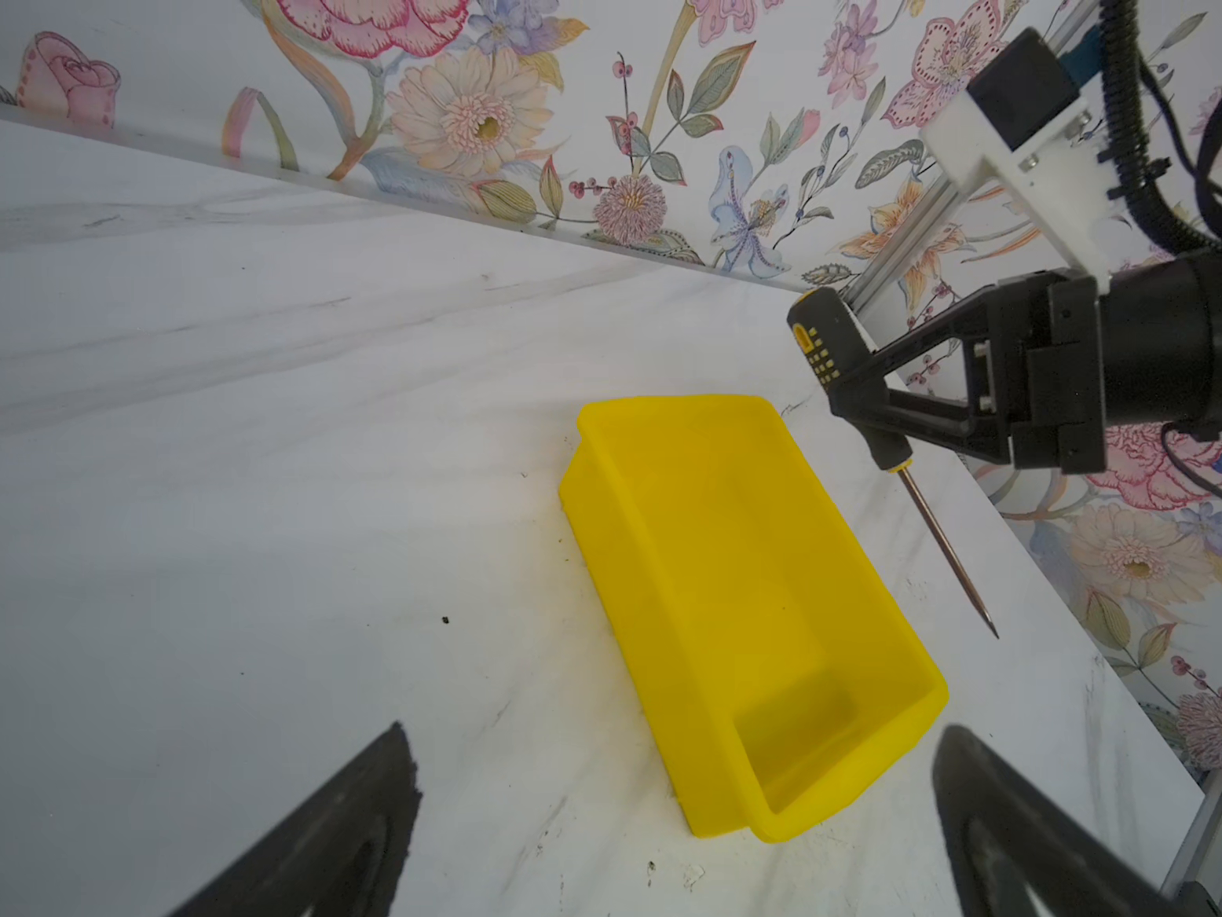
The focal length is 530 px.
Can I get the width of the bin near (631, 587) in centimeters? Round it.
18 centimeters
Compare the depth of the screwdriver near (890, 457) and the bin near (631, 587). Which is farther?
the bin
